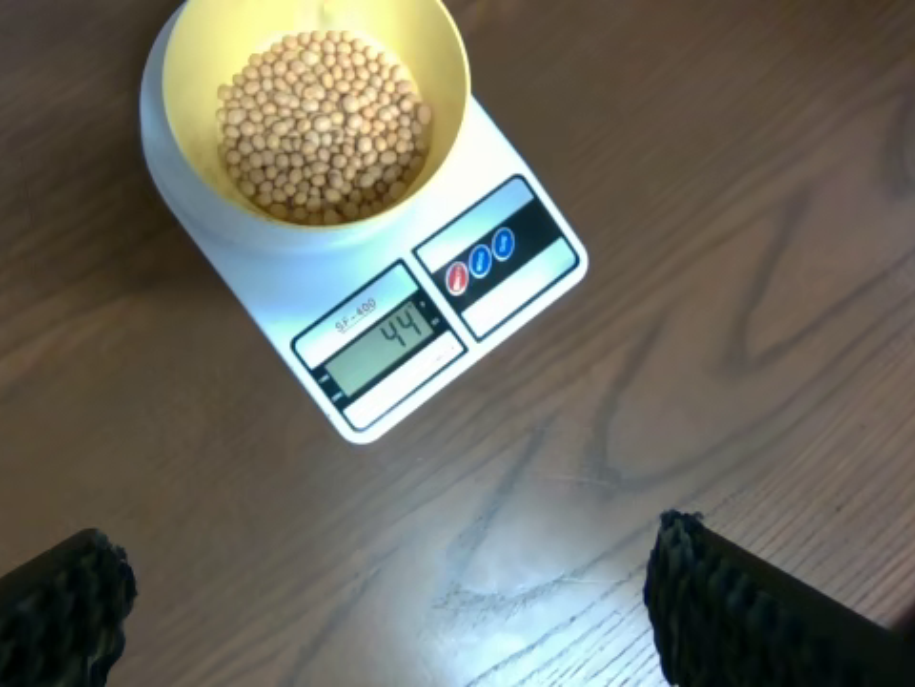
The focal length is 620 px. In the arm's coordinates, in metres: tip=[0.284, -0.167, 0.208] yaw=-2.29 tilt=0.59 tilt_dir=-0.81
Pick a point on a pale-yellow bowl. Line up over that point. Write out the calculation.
Pale-yellow bowl: pixel (225, 29)
Where the gripper would land: (362, 468)
Error right in the picture ≈ -0.060 m
Error up in the picture ≈ 0.185 m
Picture right, in the arm's axes = (cos(yaw), sin(yaw)) = (cos(-2.29), sin(-2.29)) = (-0.659, -0.752)
Picture up, in the arm's axes = (-sin(yaw), cos(yaw)) = (0.752, -0.659)
Move = error right * picture right + error up * picture up = -0.060 * (-0.659, -0.752) + 0.185 * (0.752, -0.659) = (0.179, -0.077) m
New position = tip + move = (0.284, -0.167) + (0.179, -0.077) = (0.463, -0.244) m
Distance to move = sqrt(0.179^2 + (-0.077)^2) = 0.195 m
Lined up before the move (within 0.02 m)? 0.195 >= 0.02, so no
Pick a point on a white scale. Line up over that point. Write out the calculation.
White scale: pixel (382, 308)
Where the gripper would land: (362, 468)
Error right in the picture ≈ 0.009 m
Error up in the picture ≈ 0.077 m
Picture right, in the arm's axes = (cos(yaw), sin(yaw)) = (cos(-2.29), sin(-2.29)) = (-0.659, -0.752)
Picture up, in the arm's axes = (-sin(yaw), cos(yaw)) = (0.752, -0.659)
Move = error right * picture right + error up * picture up = 0.009 * (-0.659, -0.752) + 0.077 * (0.752, -0.659) = (0.052, -0.058) m
New position = tip + move = (0.284, -0.167) + (0.052, -0.058) = (0.336, -0.225) m
Distance to move = sqrt(0.052^2 + (-0.058)^2) = 0.078 m
Lined up before the move (within 0.02 m)? 0.078 >= 0.02, so no
